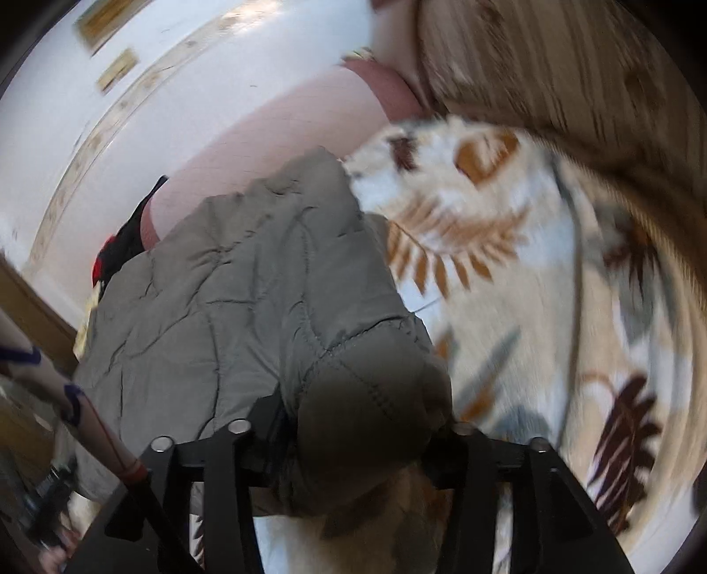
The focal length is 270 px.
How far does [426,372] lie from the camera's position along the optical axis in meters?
0.08

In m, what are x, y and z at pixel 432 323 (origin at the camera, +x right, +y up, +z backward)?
(0.061, -0.014, -0.194)

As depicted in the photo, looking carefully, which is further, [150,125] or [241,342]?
[150,125]

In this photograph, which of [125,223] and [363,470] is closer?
[363,470]

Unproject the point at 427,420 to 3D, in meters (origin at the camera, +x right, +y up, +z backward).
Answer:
(0.024, -0.035, -0.074)

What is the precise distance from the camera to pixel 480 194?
25.4 centimetres

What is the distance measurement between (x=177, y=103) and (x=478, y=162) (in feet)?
2.91

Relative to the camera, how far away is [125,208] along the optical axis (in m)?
0.70

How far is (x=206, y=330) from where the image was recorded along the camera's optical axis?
15.4 cm

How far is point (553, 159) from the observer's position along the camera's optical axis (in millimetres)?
229

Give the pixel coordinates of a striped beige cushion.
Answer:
[552,57]

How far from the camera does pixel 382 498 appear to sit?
12.9 cm

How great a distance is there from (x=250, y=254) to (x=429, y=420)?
164 millimetres

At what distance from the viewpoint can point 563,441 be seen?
0.308ft

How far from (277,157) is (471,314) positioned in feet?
1.72

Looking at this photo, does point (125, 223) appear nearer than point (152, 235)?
No

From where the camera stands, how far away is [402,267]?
24.3cm

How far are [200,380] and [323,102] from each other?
608mm
